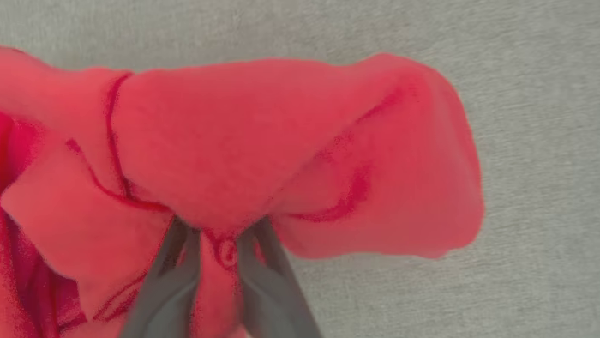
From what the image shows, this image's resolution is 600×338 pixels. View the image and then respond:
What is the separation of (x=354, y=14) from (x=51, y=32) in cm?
19.2

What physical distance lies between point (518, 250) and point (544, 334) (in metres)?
0.049

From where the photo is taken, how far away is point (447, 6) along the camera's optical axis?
9.99 inches

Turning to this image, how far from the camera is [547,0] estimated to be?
255mm

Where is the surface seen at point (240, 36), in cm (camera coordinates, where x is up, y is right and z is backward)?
(7.9, -3.6, -25.1)

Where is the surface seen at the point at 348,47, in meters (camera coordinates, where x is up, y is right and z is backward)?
(0.070, 0.027, -0.250)

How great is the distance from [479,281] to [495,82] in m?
0.110

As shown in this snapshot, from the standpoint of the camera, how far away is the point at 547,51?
0.826ft

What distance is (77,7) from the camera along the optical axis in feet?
0.842

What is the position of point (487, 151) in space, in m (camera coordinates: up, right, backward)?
(0.010, 0.101, -0.245)

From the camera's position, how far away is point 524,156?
0.246 meters

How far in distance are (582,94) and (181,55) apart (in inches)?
8.98

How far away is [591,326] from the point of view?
245mm

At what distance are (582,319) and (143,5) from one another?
0.313 metres

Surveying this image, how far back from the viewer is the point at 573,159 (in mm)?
247

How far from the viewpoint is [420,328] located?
241 millimetres

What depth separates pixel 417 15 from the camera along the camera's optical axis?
253 mm

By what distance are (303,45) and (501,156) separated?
0.415ft
